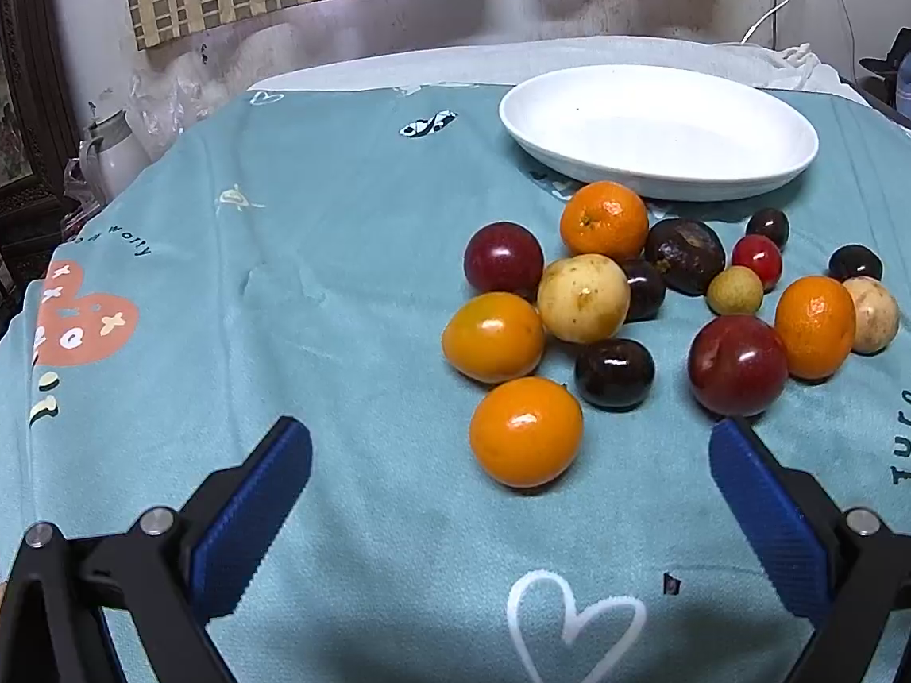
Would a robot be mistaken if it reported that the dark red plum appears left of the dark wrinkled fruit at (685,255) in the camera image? No
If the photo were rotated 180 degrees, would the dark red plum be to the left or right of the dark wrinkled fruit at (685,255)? Right
